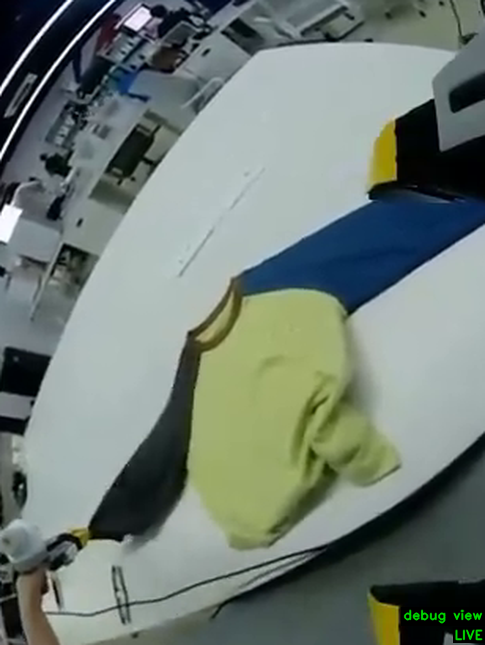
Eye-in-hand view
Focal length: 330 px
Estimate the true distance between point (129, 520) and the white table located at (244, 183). Estimated: 683 millimeters.
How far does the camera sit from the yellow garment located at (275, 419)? Somewhere near 393 millimeters.
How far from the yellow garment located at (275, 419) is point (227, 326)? Roughly 181 millimeters.
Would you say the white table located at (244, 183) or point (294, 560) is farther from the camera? The white table located at (244, 183), I'd say.
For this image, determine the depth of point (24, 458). Depth: 1361 millimeters.
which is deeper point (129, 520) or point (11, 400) Point (11, 400), it's more distant.
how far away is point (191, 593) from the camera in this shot About 385 millimeters from the camera.
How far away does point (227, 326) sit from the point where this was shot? Close to 520 millimeters.
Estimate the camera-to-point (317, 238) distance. Roughly 452 millimeters from the viewpoint.
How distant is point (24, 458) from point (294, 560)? approx 1653 millimeters
